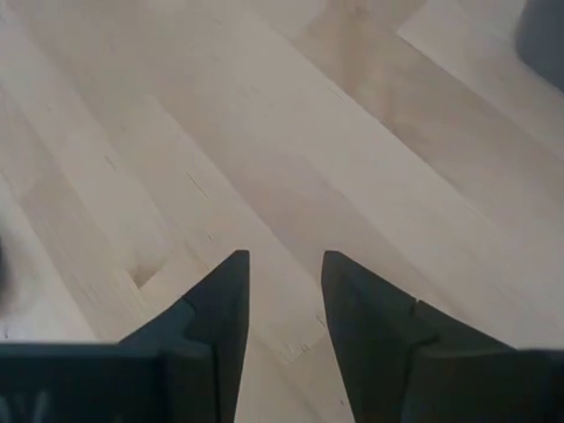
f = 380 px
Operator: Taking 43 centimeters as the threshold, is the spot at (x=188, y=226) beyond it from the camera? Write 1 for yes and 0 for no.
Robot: 0
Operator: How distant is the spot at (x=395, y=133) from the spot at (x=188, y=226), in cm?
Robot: 14.2 centimeters
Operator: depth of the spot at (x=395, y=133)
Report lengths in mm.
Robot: 232 millimeters
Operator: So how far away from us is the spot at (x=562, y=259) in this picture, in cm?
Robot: 20.2 centimeters
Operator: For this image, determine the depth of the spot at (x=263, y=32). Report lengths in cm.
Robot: 26.6 centimeters
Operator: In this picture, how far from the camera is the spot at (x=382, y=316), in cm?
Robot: 7.2 centimeters
